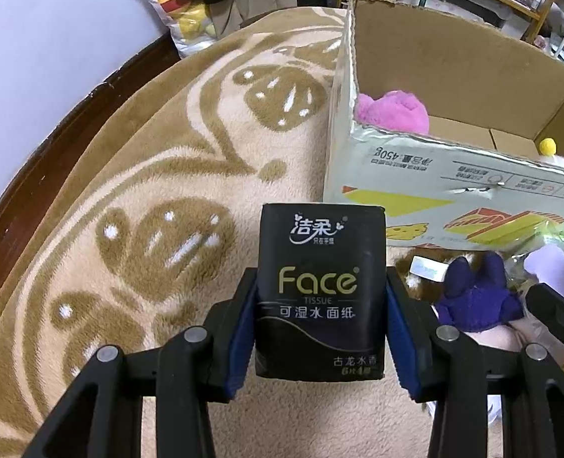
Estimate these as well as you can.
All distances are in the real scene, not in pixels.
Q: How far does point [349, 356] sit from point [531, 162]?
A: 11.5 cm.
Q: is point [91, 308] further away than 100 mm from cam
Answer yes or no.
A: Yes.
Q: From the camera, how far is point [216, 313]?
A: 9.8 cm.
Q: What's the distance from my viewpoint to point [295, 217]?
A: 10.9 cm.
